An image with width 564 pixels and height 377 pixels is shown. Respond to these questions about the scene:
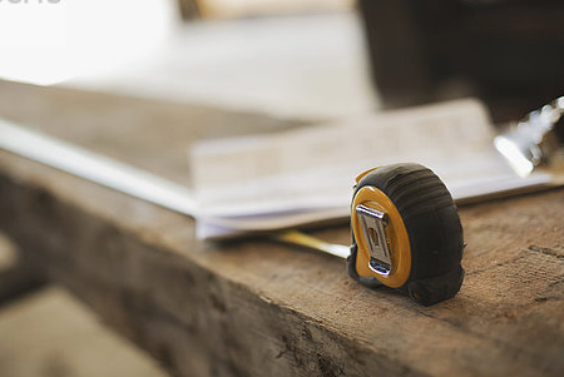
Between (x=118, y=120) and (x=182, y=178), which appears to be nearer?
(x=182, y=178)

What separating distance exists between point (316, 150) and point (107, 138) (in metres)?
0.45

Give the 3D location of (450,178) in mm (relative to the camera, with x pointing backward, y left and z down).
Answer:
(-672, -168, -10)

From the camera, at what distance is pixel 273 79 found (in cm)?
396

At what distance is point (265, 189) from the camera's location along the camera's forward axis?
0.74 meters

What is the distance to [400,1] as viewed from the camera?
2.58 metres

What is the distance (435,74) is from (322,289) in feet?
7.24

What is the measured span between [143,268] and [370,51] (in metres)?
2.20

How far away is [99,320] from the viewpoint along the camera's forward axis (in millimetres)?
996

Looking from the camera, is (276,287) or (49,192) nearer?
(276,287)

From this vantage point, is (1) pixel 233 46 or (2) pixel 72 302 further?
(1) pixel 233 46

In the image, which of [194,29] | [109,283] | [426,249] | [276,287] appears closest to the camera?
[426,249]

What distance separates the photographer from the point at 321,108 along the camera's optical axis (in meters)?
3.29

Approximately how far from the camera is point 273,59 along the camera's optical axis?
177 inches

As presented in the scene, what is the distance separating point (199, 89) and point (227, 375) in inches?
134

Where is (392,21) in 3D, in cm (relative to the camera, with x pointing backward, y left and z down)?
(-264, -43, -65)

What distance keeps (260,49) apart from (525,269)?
4.51 meters

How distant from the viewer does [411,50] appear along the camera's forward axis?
2.61 metres

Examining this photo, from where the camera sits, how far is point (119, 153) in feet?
3.33

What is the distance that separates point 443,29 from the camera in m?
2.55

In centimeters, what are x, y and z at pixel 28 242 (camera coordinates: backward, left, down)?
(-110, 43, 9)

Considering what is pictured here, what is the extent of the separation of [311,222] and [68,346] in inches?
57.2

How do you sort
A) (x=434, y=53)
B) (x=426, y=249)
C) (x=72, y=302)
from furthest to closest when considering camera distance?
(x=434, y=53) > (x=72, y=302) > (x=426, y=249)
